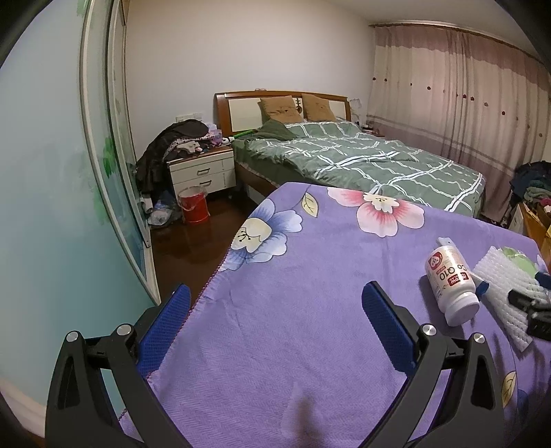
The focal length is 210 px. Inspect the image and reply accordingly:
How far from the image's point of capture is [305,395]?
11.8 centimetres

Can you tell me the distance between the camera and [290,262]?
233mm

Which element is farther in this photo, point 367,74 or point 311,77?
point 367,74

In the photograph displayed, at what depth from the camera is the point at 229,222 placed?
1.75m

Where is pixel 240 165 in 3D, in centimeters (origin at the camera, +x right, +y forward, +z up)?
(-29.5, 179.9, 54.7)

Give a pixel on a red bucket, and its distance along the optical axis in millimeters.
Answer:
(193, 204), 1640 millimeters

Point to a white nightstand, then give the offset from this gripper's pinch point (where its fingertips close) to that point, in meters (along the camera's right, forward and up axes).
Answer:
(201, 170), offset (-0.628, 1.600, 0.532)

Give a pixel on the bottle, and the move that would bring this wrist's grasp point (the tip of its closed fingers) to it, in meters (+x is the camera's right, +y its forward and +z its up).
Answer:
[450,278], offset (0.178, 0.022, -0.017)

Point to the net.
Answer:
(499, 286)

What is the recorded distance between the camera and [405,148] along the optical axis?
172.3 cm

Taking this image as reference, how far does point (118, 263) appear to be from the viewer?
577 mm

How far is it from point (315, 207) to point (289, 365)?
0.771 ft

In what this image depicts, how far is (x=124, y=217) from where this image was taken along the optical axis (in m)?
1.01

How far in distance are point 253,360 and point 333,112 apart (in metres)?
3.03

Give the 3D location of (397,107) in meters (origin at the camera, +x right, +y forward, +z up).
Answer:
(1.915, 2.479, 1.856)

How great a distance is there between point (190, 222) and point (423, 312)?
1779 millimetres

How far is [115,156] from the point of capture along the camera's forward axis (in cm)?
97.9

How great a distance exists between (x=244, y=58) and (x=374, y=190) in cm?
204.4

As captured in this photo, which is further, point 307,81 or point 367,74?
point 367,74

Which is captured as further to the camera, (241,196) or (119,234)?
(241,196)

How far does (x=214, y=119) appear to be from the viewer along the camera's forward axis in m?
1.96

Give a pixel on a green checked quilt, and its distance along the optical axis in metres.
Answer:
(361,162), 1.144 metres
